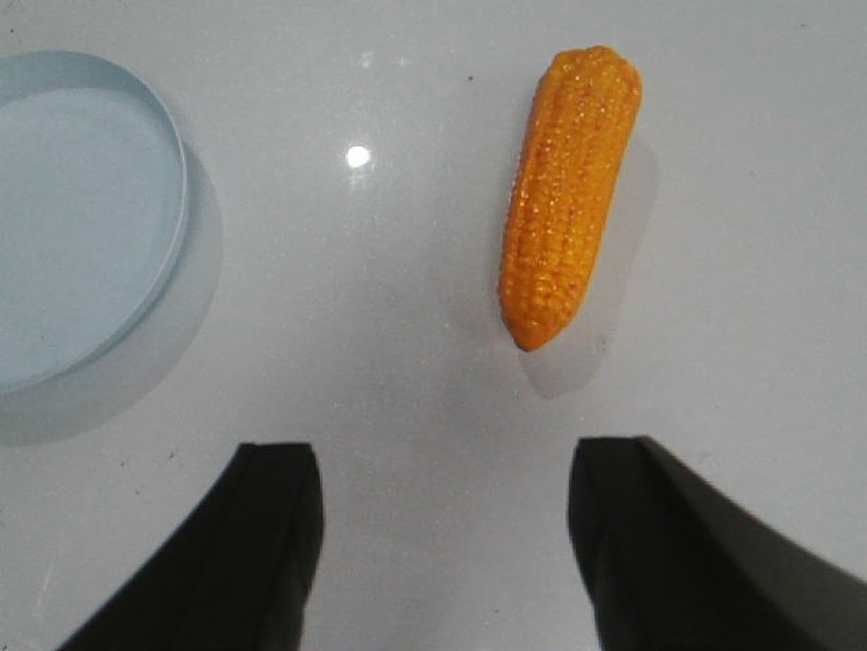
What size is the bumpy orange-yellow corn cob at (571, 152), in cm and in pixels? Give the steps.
Real span ≈ 13.5 cm
Endpoints: (517, 345), (602, 47)
Apparent span = √((602 - 517)² + (345 - 47)²) = 310 px
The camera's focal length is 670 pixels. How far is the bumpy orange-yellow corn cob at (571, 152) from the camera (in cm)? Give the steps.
Depth = focal length × real span / apparent span = 670 × 13.5 / 310 = 29.2 cm
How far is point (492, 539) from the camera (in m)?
0.278
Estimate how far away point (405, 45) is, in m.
0.354
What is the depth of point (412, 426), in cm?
29.5
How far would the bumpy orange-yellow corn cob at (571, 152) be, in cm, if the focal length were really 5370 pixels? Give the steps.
Depth = focal length × real span / apparent span = 5370 × 13.5 / 310 = 233.9 cm
